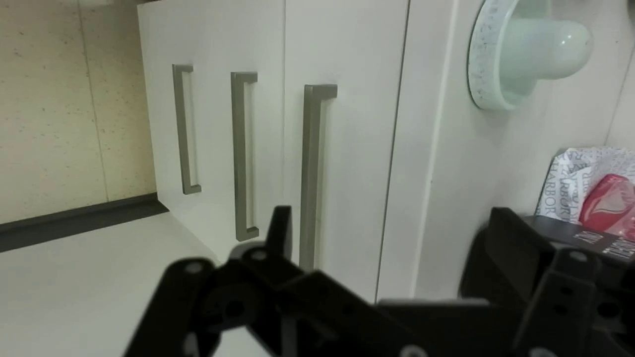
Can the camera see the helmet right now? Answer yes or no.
no

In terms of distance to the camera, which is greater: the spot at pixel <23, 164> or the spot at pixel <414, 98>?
The more distant is the spot at pixel <23, 164>.

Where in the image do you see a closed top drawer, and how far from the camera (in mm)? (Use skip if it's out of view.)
<352, 149>, 354 millimetres

